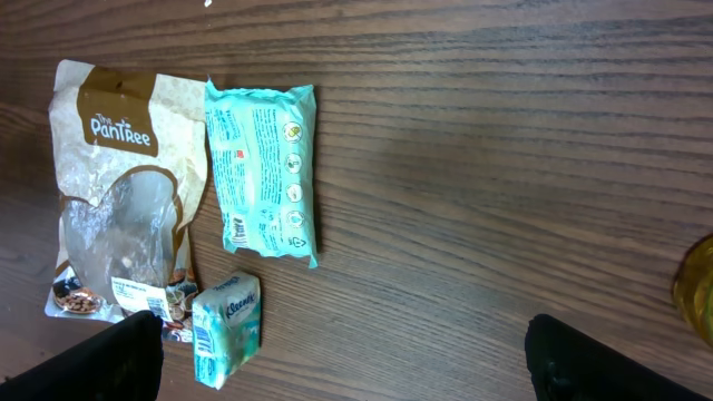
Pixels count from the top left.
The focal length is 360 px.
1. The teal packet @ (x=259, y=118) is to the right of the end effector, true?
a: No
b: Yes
a: No
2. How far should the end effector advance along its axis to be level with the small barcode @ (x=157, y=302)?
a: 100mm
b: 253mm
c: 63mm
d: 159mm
d: 159mm
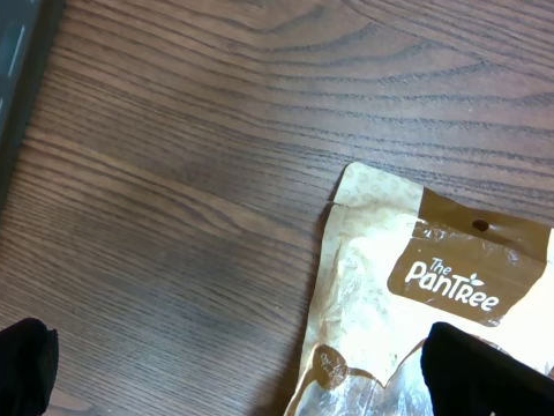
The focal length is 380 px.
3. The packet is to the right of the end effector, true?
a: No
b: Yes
b: Yes
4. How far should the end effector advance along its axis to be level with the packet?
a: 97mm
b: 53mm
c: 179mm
a: 97mm
